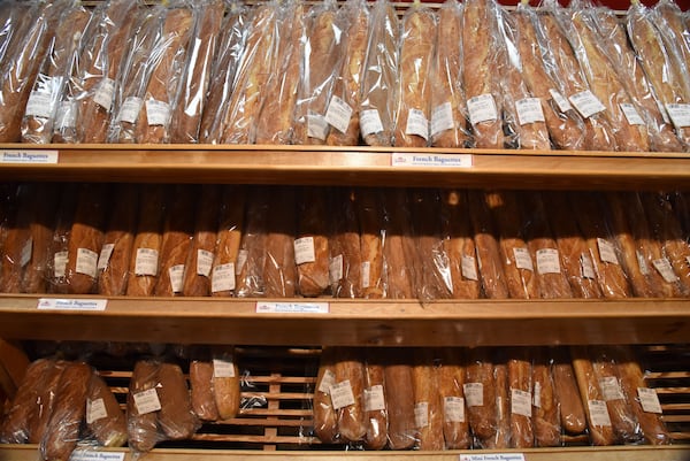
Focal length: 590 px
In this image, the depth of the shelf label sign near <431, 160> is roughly 4.8 ft.
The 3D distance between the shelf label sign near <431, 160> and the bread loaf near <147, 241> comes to 2.8 ft.
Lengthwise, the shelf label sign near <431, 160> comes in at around 0.7 ft.
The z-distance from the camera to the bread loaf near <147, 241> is 5.6 ft.
